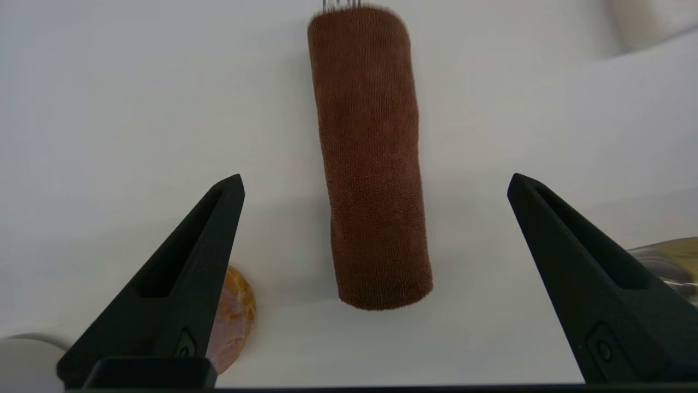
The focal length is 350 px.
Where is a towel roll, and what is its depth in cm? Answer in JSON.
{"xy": [371, 159], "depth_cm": 19.7}
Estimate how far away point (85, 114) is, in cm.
25.6
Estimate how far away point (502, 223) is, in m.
0.239
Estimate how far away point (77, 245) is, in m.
0.261
